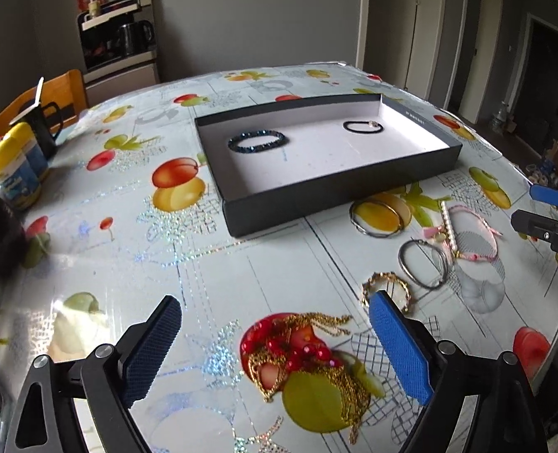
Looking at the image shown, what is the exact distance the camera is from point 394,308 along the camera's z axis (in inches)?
3.62

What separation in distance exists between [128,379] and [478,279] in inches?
9.82

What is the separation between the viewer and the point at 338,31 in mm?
1281

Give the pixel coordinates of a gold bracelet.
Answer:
[387, 286]

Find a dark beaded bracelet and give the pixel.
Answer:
(257, 140)

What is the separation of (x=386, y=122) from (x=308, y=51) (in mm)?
1357

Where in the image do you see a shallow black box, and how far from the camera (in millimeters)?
(342,189), 217 millimeters

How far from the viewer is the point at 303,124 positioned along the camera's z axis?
33.9cm

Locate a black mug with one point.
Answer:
(45, 128)

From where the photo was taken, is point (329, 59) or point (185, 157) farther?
point (329, 59)

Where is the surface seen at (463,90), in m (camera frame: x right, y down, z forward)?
(2.351, -1.738, 2.280)

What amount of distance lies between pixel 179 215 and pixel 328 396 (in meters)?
0.194

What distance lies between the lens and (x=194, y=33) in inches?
40.68

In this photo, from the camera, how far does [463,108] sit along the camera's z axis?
2411 millimetres

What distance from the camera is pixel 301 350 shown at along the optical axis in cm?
14.2

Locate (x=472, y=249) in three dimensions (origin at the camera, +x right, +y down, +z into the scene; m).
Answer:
(0.187, 0.022, 0.195)

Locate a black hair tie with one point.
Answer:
(363, 127)

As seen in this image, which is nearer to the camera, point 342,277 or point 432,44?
point 342,277

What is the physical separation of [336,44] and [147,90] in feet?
4.580

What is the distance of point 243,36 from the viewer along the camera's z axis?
114.5 centimetres

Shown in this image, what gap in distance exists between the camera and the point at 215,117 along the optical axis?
28.9cm

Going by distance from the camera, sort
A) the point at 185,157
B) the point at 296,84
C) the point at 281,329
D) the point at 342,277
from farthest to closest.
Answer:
the point at 296,84, the point at 185,157, the point at 342,277, the point at 281,329

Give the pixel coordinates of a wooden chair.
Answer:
(55, 94)
